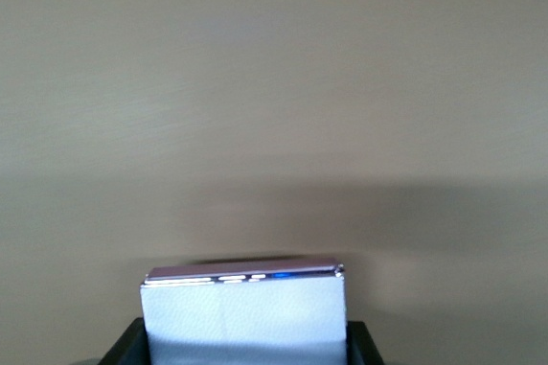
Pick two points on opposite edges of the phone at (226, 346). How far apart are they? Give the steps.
Actual size ≈ 7.1 cm
Opposite edges: (150, 350), (345, 341)
Size in the image = √((345 - 150)² + (350 - 341)²) = 195 px
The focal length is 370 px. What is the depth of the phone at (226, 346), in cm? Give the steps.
Depth = focal length × actual size / size in the image = 370 × 7.1 / 195 = 13.5 cm
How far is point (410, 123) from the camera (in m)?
0.156
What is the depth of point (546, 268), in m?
0.159
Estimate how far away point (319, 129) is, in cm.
15.9
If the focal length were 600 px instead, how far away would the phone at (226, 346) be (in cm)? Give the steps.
Depth = focal length × actual size / size in the image = 600 × 7.1 / 195 = 21.8 cm
